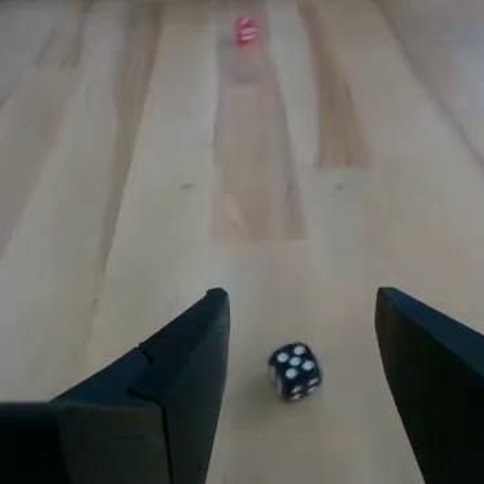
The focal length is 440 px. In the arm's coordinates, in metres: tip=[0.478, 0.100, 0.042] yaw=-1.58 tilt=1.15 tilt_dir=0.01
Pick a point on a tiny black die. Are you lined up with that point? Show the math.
Tiny black die: at (295, 373)
Spot straight below the gripper: (311, 395)
Offset right in the image ≈ -0.005 m
Offset up in the image ≈ 0.005 m
Image right, in the arm's axes = (cos(yaw), sin(yaw)) = (cos(-1.58), sin(-1.58)) = (-0.009, -1.000)
Image up, in the arm's axes = (-sin(yaw), cos(yaw)) = (1.000, -0.009)
Move = offset right × image right + offset up × image up = -0.005 × (-0.009, -1.000) + 0.005 × (1.000, -0.009) = (0.005, 0.005) m
New position = tip + move = (0.478, 0.100) + (0.005, 0.005) = (0.483, 0.105) m
Length of the move = √(0.005² + 0.005²) = 0.007 m
Lined up (within 0.02 m)? 0.007 < 0.02, so yes
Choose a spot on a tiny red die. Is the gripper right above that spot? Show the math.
Tiny red die: at (245, 28)
Spot straight below the gripper: (311, 395)
Offset right in the image ≈ -0.032 m
Offset up in the image ≈ 0.287 m
Image right, in the arm's axes = (cos(yaw), sin(yaw)) = (cos(-1.58), sin(-1.58)) = (-0.009, -1.000)
Image up, in the arm's axes = (-sin(yaw), cos(yaw)) = (1.000, -0.009)
Move = offset right × image right + offset up × image up = -0.032 × (-0.009, -1.000) + 0.287 × (1.000, -0.009) = (0.287, 0.029) m
New position = tip + move = (0.478, 0.100) + (0.287, 0.029) = (0.765, 0.129) m
Length of the move = √(0.287² + 0.029²) = 0.288 m
Lined up (within 0.02 m)? 0.288 ≥ 0.02, so no
